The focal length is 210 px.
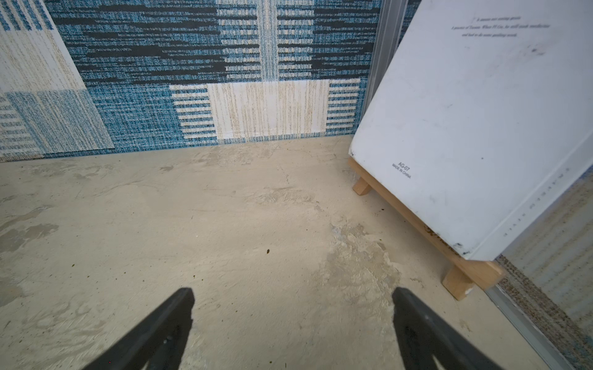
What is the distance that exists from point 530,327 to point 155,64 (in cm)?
60.9

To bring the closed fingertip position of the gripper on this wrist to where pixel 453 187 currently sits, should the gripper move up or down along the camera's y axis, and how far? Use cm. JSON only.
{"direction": "up", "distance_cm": 4.7}

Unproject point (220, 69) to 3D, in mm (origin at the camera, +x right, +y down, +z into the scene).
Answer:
(-139, -204, 400)

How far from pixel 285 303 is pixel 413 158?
0.181m

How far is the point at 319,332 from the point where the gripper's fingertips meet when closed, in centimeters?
11.3

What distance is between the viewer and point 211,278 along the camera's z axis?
21.7 centimetres

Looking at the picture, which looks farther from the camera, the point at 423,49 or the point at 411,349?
the point at 423,49

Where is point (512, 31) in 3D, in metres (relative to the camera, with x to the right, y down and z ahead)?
(0.158, -0.102, 0.149)

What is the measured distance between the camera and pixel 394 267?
0.229 m

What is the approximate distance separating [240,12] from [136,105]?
25.6 cm

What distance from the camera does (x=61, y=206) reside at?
0.294m

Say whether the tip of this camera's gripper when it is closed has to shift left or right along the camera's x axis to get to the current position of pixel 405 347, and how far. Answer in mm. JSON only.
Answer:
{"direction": "right", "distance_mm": 45}

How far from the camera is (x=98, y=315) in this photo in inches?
7.41

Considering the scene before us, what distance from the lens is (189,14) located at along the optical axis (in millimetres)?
349

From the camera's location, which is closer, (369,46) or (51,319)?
(51,319)

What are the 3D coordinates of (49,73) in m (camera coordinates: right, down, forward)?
(-0.416, -0.175, 0.353)

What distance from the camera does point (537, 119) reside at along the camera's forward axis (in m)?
0.132

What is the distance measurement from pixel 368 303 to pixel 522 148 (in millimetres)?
165

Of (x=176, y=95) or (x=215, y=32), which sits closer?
(x=215, y=32)

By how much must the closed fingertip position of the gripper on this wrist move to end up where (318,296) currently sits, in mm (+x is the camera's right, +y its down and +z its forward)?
(25, 53, 109)

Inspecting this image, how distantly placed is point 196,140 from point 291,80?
23.8 centimetres

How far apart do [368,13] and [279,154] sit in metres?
0.301

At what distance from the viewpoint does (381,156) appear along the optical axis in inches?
9.47

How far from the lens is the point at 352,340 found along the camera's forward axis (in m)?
0.176

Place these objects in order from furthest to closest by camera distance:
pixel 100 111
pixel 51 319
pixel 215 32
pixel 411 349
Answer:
pixel 100 111 → pixel 215 32 → pixel 51 319 → pixel 411 349

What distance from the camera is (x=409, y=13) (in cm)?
37.3

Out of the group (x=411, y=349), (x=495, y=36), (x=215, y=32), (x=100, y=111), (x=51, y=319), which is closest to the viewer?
(x=411, y=349)
